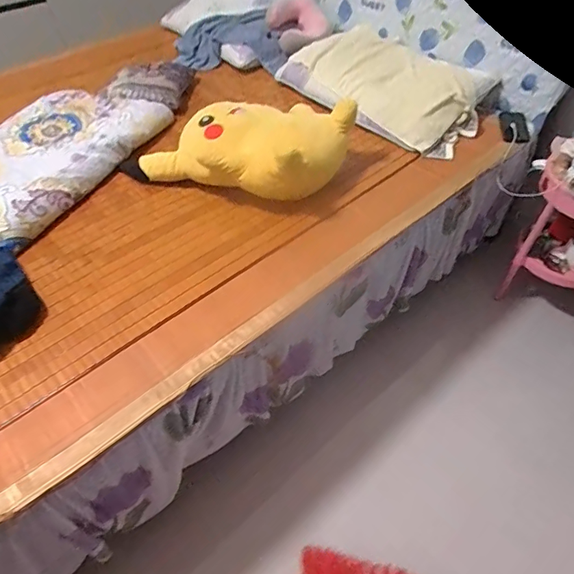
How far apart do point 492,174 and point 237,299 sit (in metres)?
0.852

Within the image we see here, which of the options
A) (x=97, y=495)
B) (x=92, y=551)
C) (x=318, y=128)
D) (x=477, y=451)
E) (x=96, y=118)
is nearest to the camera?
(x=97, y=495)

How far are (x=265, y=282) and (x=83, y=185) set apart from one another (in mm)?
612

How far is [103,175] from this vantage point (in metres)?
1.298

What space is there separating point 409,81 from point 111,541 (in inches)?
74.24

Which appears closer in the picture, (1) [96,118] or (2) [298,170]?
(2) [298,170]

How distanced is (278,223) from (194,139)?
1.131 feet

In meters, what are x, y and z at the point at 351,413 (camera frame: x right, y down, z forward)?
(0.259, 0.507, 1.763)

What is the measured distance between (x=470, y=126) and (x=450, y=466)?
118.3 centimetres

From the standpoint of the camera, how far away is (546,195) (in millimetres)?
1285

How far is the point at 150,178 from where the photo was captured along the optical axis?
1.254 meters

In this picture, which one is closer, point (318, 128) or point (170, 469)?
point (170, 469)

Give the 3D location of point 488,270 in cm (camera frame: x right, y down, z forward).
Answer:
(76.4, -6.4, 166.7)

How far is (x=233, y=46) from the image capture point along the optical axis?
5.768 feet

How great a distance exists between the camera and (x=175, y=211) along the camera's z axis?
1221 millimetres

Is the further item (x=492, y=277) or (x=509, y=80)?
(x=492, y=277)

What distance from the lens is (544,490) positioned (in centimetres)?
146.9

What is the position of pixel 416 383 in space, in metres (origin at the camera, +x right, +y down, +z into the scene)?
(0.511, 0.379, 1.732)

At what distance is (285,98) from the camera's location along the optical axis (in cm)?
158.4

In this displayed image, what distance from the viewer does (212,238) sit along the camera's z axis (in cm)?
111.9

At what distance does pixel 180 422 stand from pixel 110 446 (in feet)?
0.512

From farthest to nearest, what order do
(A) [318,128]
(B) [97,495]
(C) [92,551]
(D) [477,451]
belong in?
(D) [477,451], (A) [318,128], (C) [92,551], (B) [97,495]

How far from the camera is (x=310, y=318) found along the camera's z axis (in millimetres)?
1028
